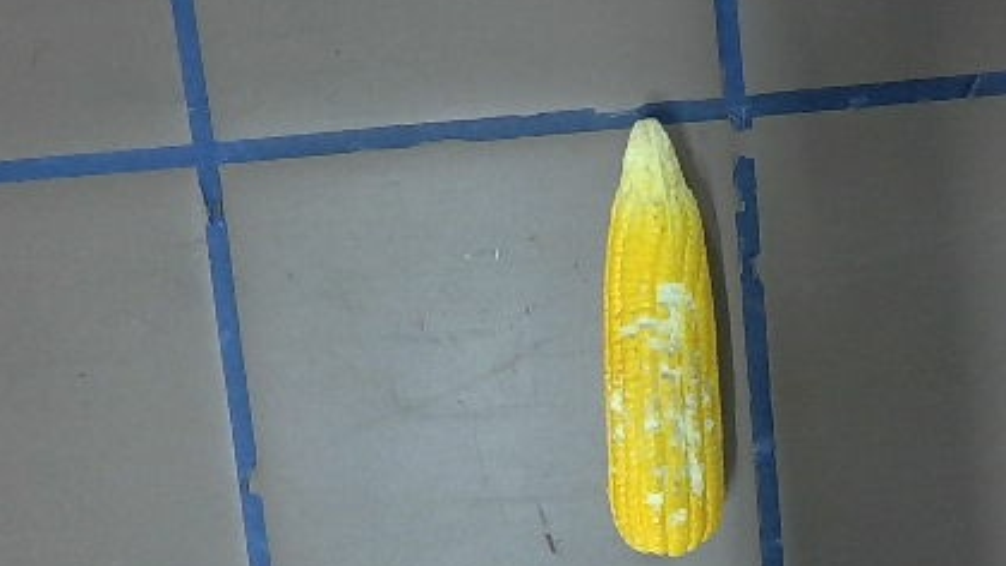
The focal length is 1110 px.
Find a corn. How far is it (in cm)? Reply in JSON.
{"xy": [659, 305], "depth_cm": 44.4}
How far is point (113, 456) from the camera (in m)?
0.51
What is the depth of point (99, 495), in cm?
51.3
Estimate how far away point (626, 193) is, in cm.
45.6
